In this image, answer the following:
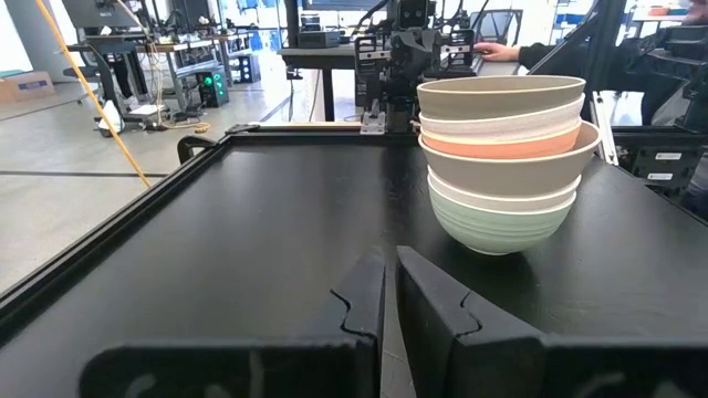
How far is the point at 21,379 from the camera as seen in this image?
0.902ft

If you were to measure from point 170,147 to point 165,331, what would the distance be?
3.372m

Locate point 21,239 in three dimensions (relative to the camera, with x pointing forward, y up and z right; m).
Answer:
(1.957, -0.202, -1.850)

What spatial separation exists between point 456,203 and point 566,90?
5.09 inches

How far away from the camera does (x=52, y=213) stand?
2.199 m

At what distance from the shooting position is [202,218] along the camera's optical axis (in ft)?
1.600

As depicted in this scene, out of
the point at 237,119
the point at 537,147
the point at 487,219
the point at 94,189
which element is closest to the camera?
the point at 537,147

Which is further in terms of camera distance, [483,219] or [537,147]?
[483,219]

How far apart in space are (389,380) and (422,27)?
0.497 metres

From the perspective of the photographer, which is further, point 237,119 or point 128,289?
point 237,119

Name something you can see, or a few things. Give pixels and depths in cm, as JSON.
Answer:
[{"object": "mint-green bowl", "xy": [499, 226], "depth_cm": 32.4}]

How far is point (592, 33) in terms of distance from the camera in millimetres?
627

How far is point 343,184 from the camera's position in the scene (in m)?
0.573

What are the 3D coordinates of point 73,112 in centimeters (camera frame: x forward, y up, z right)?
(454.4, 116.1, -363.2)

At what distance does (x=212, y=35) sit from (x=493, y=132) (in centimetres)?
530.3

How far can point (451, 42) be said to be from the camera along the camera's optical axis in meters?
0.556

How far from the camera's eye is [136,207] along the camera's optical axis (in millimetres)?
494

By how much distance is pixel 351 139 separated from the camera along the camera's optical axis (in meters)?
0.756
